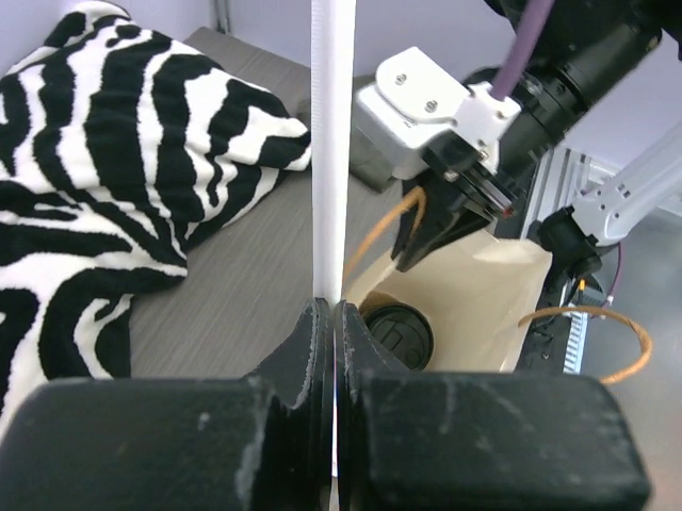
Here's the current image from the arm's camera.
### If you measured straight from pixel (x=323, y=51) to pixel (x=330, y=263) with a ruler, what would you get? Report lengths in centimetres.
6

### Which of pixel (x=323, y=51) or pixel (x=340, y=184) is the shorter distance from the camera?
pixel (x=323, y=51)

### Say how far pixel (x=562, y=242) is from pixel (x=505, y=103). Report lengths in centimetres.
45

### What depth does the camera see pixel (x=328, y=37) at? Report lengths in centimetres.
9

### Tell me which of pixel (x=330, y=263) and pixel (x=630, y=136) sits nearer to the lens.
pixel (x=330, y=263)

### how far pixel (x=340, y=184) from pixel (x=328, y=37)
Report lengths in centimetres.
4

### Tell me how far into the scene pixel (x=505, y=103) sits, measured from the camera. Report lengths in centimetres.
16

